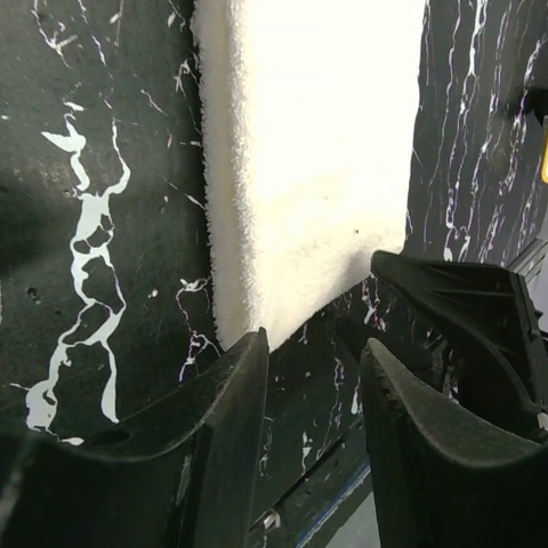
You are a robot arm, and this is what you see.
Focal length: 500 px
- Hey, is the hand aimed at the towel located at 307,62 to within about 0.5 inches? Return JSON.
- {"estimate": false}
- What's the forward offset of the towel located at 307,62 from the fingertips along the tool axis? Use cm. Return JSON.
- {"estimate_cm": 11.4}
